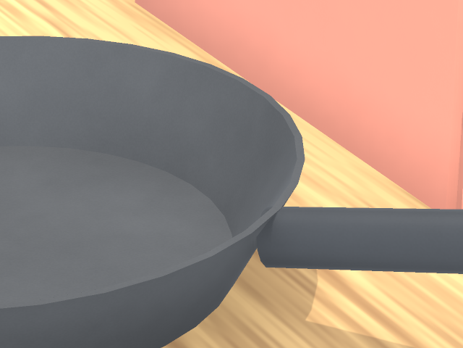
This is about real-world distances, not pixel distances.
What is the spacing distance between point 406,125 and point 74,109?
0.483 ft

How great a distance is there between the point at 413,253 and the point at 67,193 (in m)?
0.185

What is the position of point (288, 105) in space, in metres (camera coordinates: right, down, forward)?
(0.026, -0.032, 0.768)

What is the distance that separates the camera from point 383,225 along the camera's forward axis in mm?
554

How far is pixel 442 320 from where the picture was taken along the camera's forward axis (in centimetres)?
59.6

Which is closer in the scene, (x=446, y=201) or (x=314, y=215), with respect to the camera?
(x=314, y=215)

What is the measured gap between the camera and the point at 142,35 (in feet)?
2.805

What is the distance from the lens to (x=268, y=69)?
779mm

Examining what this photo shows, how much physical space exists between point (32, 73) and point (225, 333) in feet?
0.624

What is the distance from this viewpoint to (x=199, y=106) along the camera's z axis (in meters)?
0.694

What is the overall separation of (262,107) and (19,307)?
18.2cm

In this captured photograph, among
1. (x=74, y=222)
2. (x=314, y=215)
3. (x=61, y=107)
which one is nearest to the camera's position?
(x=314, y=215)

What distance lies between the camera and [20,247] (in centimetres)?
63.8

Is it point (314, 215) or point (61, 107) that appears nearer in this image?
point (314, 215)

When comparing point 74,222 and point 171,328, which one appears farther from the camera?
point 74,222

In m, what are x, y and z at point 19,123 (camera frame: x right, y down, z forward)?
(-0.093, -0.022, 0.723)

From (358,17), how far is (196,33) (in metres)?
0.161

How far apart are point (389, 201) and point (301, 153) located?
0.078 m

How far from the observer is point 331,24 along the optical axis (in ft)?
2.353

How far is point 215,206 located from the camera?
0.670m

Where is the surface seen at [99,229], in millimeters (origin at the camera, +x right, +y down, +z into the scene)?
(-52, 22, 651)

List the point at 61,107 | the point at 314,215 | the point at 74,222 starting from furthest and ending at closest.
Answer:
the point at 61,107
the point at 74,222
the point at 314,215

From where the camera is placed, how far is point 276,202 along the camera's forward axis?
581mm
